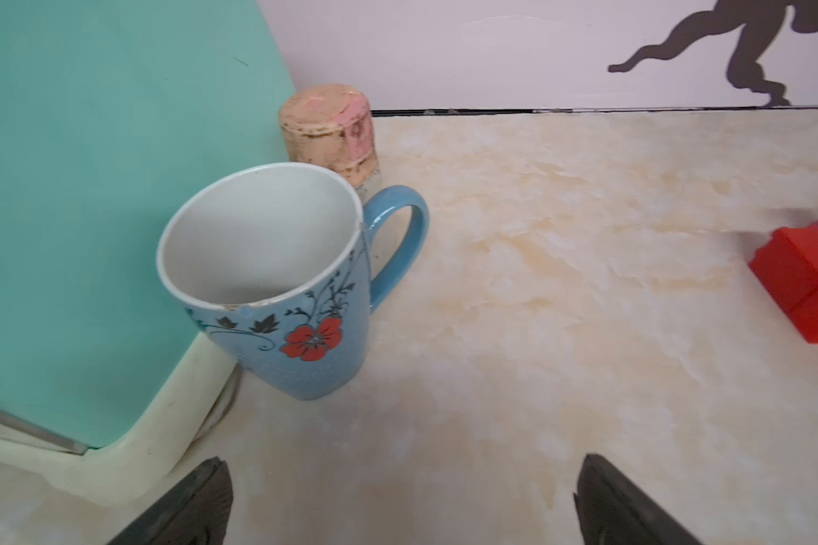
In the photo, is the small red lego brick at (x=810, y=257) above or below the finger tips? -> The small red lego brick at (x=810, y=257) appears above the finger tips in the photo.
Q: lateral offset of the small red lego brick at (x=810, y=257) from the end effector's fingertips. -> About 244 millimetres right, I think.
